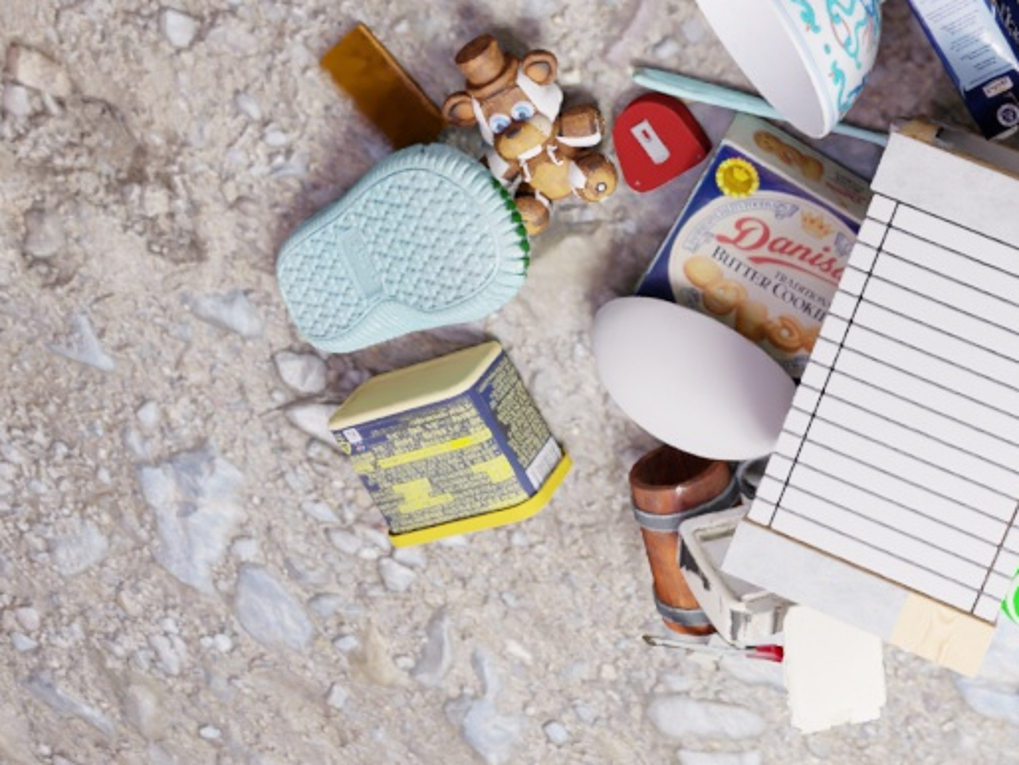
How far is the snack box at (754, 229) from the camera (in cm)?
110.2
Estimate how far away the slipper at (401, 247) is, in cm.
116.2
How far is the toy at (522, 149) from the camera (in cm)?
109.2
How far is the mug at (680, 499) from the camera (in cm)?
122.2
